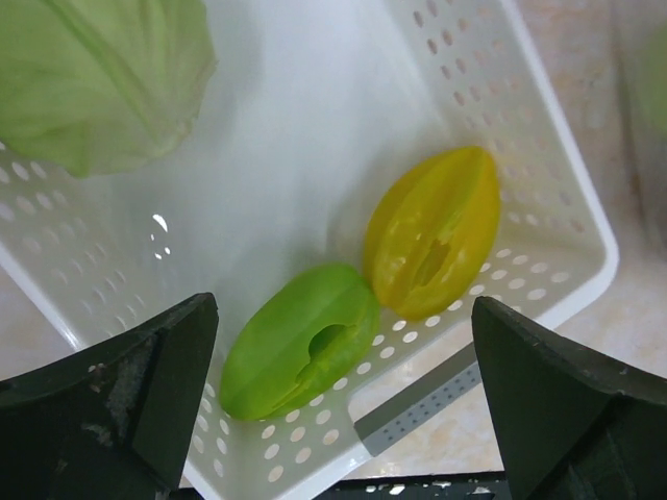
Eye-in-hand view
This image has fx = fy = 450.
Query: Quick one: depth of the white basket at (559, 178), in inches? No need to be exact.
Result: 8 inches.
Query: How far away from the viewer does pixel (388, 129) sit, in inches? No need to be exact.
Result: 10 inches.
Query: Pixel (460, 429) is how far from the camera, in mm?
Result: 301 millimeters.
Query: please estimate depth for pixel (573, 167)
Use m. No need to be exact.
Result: 0.19 meters.
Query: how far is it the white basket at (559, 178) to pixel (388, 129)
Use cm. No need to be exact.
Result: 10 centimeters.
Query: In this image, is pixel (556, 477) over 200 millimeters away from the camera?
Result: Nope.
